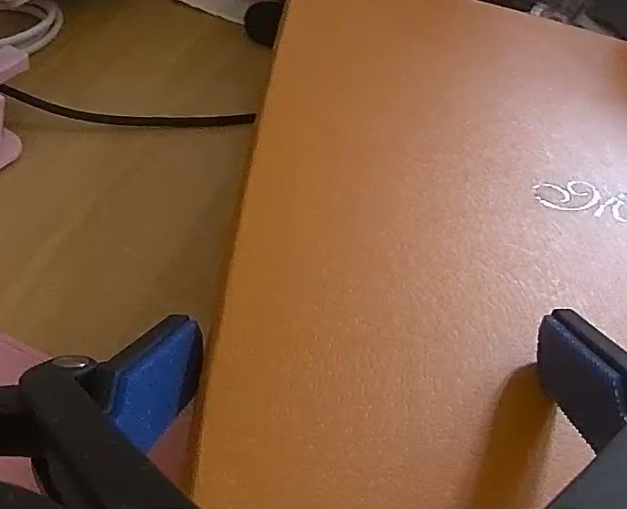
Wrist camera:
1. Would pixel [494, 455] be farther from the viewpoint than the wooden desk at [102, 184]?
No.
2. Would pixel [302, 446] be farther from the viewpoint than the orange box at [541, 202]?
No.
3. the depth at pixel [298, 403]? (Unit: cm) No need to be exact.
13 cm.
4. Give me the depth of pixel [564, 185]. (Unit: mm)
197 mm.
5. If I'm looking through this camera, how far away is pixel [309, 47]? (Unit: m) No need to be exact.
0.23 m.
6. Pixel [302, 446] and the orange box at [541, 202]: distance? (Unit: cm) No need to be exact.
11 cm.
